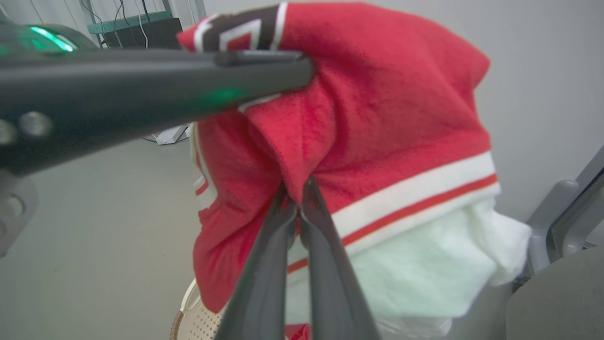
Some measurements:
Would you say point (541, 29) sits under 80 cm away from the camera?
Yes.
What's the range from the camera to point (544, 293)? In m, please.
I'd say 0.315 m.
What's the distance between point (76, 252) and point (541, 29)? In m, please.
Somewhere around 1.264 m.
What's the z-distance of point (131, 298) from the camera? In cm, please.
Point (131, 298) sits about 57.4 cm away.
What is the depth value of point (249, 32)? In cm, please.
About 7.7 cm from the camera.
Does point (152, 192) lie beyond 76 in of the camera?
No.
